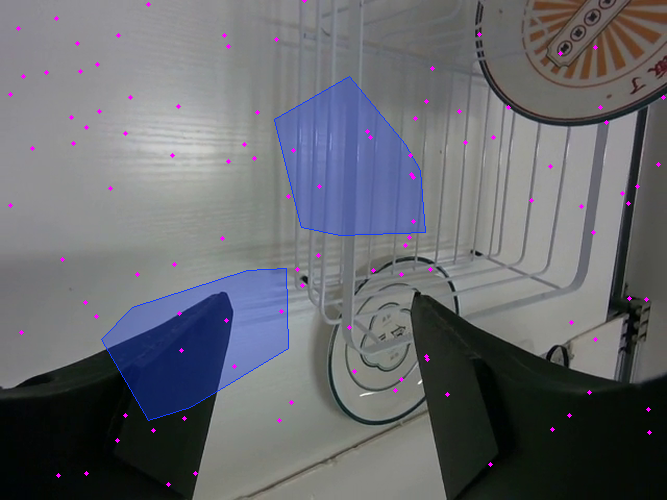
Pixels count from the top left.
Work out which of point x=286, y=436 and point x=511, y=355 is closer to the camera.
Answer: Point x=511, y=355.
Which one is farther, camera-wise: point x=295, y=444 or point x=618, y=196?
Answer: Point x=618, y=196.
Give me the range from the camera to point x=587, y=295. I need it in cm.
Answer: 69.1 centimetres.
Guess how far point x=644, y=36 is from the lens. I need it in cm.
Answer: 30.4 centimetres.
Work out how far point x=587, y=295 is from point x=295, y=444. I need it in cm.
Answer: 56.8 centimetres.
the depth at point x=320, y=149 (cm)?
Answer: 34.5 centimetres.
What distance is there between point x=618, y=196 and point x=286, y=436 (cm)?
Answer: 67.5 centimetres.
